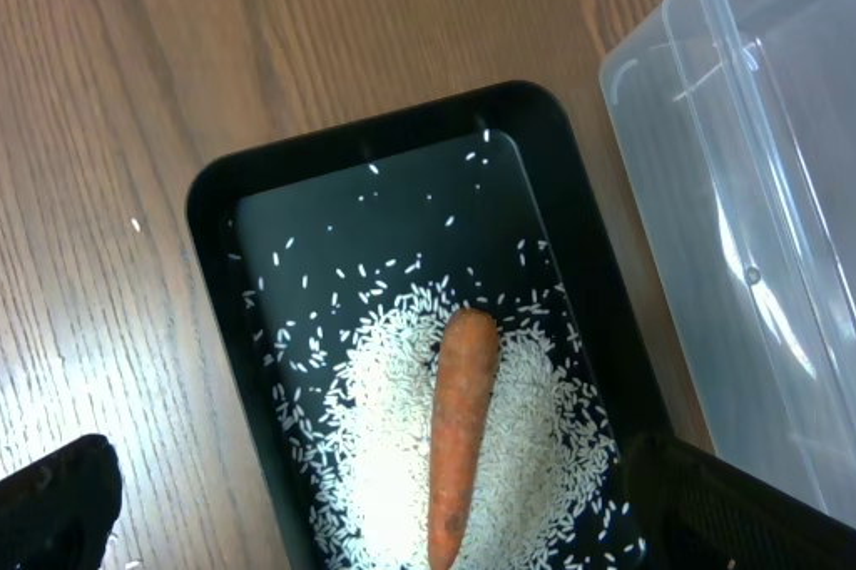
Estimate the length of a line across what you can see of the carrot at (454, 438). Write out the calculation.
True size ≈ 2.4 cm
Edges: (430, 436), (480, 442)
Size in the image = √((480 - 430)² + (442 - 436)²) = 50 px
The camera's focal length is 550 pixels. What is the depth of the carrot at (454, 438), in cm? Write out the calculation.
Depth = focal length × true size / size in the image = 550 × 2.4 / 50 = 26.4 cm
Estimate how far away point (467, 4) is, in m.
0.30
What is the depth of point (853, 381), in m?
0.20
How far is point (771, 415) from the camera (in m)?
0.24
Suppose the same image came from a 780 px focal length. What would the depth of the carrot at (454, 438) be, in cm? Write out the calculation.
Depth = focal length × true size / size in the image = 780 × 2.4 / 50 = 37.4 cm
